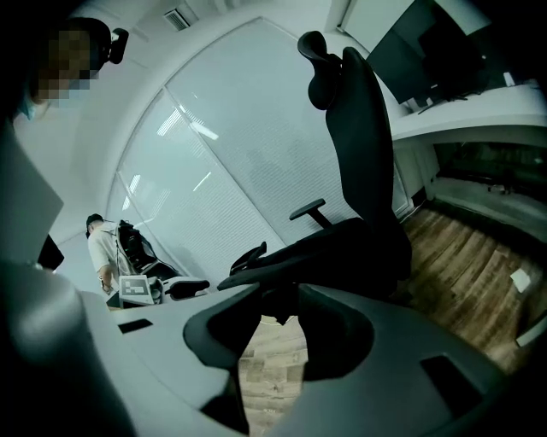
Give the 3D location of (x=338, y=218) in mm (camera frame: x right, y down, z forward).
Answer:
(540, -10, 1015)

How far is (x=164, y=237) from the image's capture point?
3.950ft

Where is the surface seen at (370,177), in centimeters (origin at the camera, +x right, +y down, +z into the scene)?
(26.6, -11.7, 30.0)

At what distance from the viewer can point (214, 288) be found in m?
1.36

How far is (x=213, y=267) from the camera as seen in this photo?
1.26 metres

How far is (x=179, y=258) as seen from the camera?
1267mm

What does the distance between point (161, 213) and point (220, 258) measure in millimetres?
800

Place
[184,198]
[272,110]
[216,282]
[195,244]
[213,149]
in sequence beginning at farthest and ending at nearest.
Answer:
[216,282] > [195,244] > [184,198] > [213,149] > [272,110]

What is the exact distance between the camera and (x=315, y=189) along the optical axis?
95.9cm

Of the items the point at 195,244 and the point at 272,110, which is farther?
the point at 195,244

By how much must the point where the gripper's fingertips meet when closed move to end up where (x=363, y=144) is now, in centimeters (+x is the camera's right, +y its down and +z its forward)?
(24.1, -25.1, 16.3)

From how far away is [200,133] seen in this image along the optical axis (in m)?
0.87

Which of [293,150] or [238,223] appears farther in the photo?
[238,223]

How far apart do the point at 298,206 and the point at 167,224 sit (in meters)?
1.33

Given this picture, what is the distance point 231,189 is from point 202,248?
69.2 centimetres

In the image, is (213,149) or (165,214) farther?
(165,214)

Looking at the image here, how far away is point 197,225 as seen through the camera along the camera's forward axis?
3.675ft

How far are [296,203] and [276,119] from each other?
66.2cm

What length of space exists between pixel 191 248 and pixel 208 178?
0.76 m

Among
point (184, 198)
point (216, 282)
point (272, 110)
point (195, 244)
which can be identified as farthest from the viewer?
point (216, 282)

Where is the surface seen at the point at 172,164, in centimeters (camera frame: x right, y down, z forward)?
(-94.3, -51.8, 96.0)

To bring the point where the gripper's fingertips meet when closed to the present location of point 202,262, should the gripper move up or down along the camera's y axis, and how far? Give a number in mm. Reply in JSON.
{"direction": "down", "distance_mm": 403}

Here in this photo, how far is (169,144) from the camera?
0.91 metres

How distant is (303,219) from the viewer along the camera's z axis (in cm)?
103.9

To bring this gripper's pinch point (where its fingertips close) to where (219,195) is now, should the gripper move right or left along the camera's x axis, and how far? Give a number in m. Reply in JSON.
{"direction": "left", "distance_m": 0.452}

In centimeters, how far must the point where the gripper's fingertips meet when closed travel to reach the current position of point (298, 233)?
99.5

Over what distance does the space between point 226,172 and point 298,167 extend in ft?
1.84
